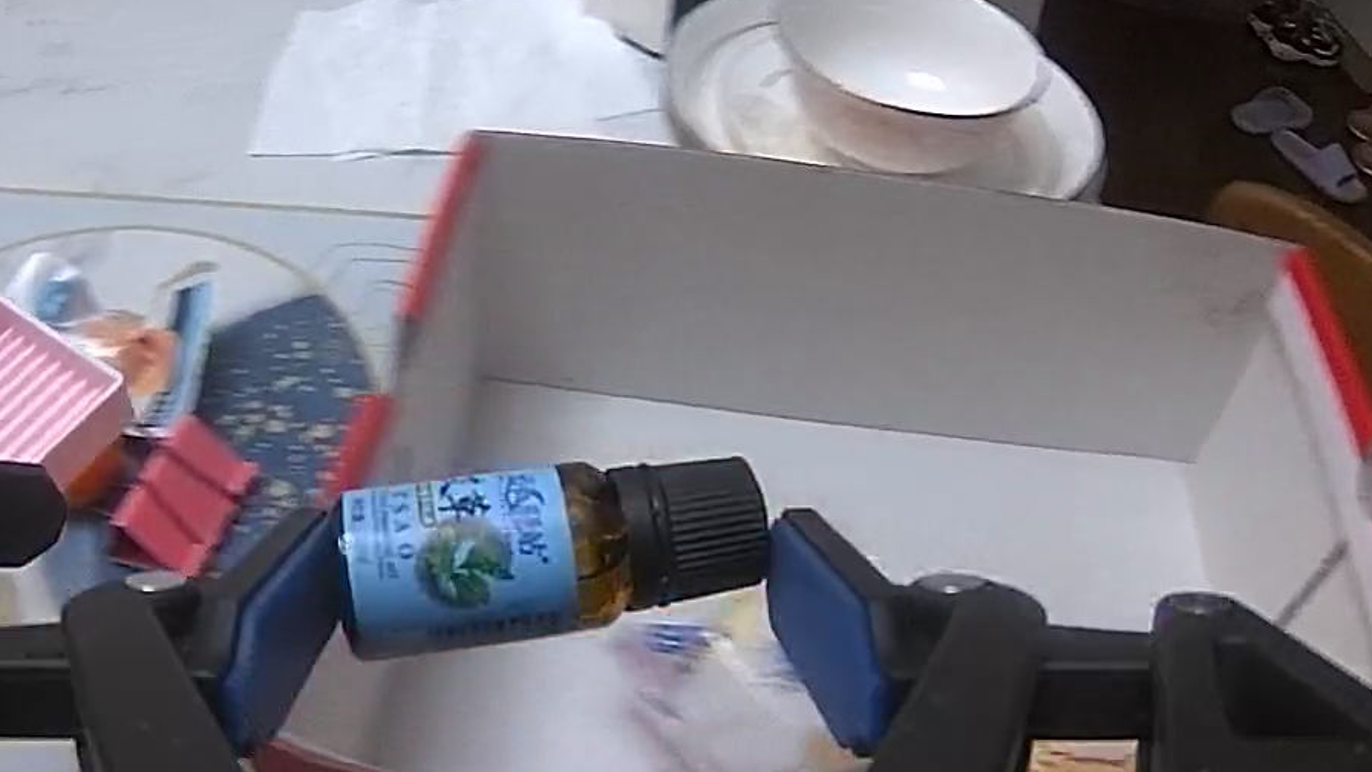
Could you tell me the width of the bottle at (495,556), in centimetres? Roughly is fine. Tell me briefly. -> For the bottle at (495,556), the width is 2 cm.
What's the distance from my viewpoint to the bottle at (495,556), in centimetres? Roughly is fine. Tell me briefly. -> The bottle at (495,556) is at a depth of 14 cm.
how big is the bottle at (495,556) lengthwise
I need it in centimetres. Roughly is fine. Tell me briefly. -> The longest measurement of the bottle at (495,556) is around 6 cm.
